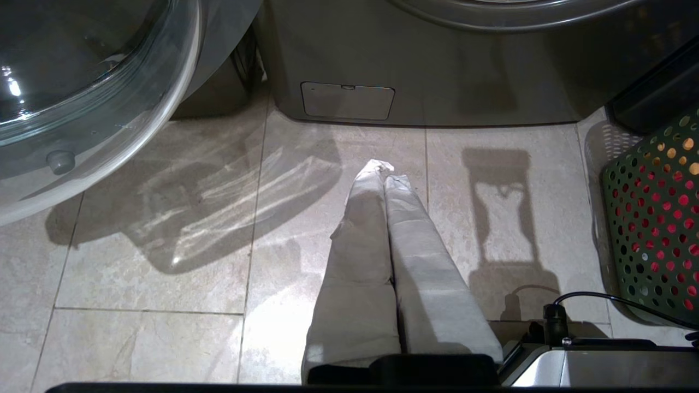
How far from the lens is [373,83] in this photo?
596 millimetres

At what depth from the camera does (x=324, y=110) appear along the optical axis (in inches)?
26.87

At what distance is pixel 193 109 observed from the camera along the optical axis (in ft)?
2.285

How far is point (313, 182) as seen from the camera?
27.82 inches

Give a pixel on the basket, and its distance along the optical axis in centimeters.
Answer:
(655,218), 57.6 centimeters

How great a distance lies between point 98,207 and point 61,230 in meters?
0.074

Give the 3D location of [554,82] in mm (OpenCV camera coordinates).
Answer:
(349, -202, 606)

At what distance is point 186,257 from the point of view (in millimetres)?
655

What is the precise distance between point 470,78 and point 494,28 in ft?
0.363

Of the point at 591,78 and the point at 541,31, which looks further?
the point at 591,78

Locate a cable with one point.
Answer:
(600, 294)

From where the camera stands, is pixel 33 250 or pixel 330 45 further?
pixel 33 250

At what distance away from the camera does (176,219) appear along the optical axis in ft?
2.212

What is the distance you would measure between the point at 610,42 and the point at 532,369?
0.470 meters

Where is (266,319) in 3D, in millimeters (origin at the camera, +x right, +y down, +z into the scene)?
(-147, 210, 629)

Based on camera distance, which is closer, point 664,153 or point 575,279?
point 664,153

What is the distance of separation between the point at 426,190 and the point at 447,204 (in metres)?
0.051

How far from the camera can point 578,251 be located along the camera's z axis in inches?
27.05

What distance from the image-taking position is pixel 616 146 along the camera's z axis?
75.7 centimetres
